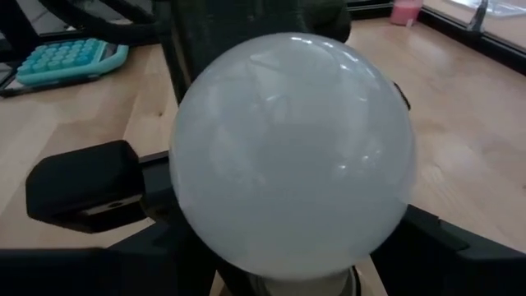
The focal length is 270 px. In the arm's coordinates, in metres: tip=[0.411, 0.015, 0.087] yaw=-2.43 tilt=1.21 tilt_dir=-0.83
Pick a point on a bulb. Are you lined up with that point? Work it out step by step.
Bulb: at (292, 143)
Going straight down, the gripper lands at: (290, 195)
Error right in the picture ≈ -0.001 m
Error up in the picture ≈ -0.023 m (measured parallel to the ground, though from here the point appears above the landing spot)
Picture right, in the arm's axes = (cos(yaw), sin(yaw)) = (cos(-2.43), sin(-2.43)) = (-0.757, -0.653)
Picture up, in the arm's axes = (-sin(yaw), cos(yaw)) = (0.653, -0.757)
Move = error right * picture right + error up * picture up = -0.001 * (-0.757, -0.653) + (-0.023) * (0.653, -0.757) = (-0.014, 0.018) m
Target = tip + move = (0.411, 0.015) + (-0.014, 0.018) = (0.397, 0.033) m
Length of the move = sqrt((-0.014)^2 + 0.018^2) = 0.023 m
Lined up (within 0.02 m)? 0.023 >= 0.02, so no
